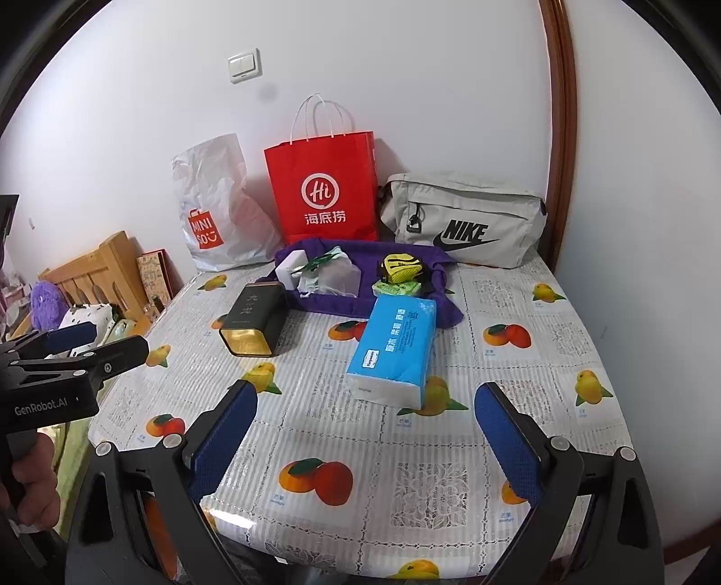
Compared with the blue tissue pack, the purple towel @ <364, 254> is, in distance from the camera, farther.
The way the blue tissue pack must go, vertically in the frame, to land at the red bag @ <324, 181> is up.
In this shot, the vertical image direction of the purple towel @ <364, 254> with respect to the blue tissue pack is up.
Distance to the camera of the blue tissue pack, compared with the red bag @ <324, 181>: closer.
